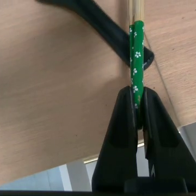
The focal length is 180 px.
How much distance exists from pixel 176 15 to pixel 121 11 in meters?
0.054

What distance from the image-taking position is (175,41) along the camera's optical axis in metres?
0.162

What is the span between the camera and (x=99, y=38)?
0.582 feet

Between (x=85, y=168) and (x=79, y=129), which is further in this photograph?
(x=85, y=168)

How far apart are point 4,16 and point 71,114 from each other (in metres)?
0.123

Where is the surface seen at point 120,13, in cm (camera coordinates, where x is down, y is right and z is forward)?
(-8.5, 2.2, 17.8)

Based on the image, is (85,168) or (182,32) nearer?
(182,32)

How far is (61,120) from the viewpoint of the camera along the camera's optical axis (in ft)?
0.566

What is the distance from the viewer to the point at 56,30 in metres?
0.186

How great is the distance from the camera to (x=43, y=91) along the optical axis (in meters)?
0.184

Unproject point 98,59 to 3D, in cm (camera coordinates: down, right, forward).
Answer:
(-3.8, 0.1, 17.6)

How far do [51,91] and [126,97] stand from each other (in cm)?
9.0

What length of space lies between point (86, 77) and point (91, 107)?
2.9cm

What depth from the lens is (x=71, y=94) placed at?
177 mm

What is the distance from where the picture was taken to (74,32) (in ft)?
0.597

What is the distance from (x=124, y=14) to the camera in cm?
17.6

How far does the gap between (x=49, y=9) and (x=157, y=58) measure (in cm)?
11.9

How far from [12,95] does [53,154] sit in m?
0.073

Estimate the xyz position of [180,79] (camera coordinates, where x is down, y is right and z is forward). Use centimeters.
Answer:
(-1.7, 7.6, 15.7)

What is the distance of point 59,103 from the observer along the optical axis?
6.97 inches

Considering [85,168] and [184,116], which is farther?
[85,168]
